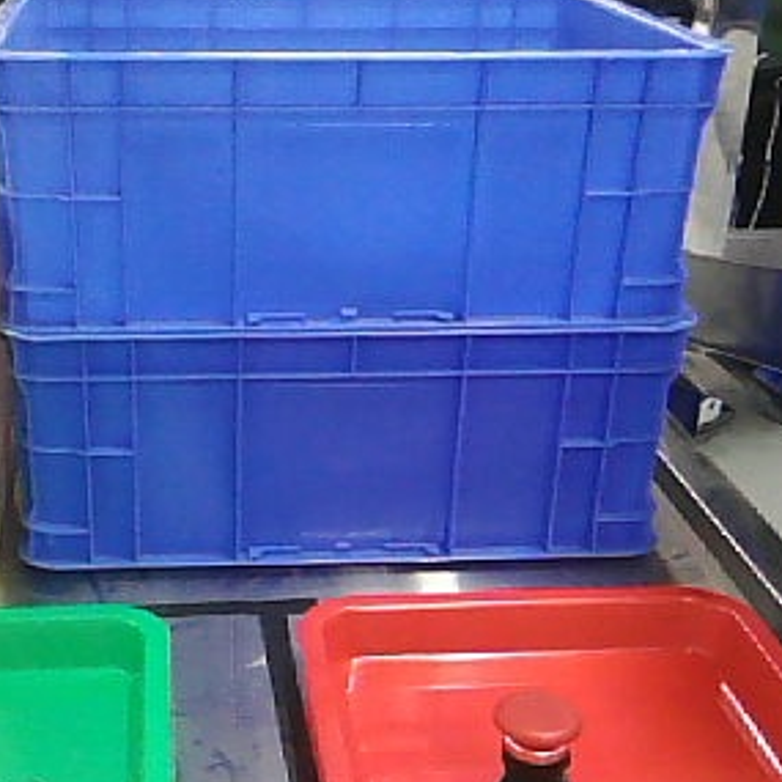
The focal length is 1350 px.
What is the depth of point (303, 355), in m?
0.818
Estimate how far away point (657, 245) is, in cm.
80.6
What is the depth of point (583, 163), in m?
0.777
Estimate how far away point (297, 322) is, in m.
0.805
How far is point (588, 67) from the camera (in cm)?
75.6
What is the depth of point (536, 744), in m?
0.594
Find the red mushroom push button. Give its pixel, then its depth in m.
(536, 728), 0.596 m
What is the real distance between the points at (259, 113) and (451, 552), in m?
0.303
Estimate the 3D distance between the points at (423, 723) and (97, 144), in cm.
36.7
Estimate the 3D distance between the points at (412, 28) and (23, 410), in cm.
44.5
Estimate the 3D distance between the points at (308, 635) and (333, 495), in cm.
12.9
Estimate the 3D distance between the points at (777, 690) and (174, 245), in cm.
41.5
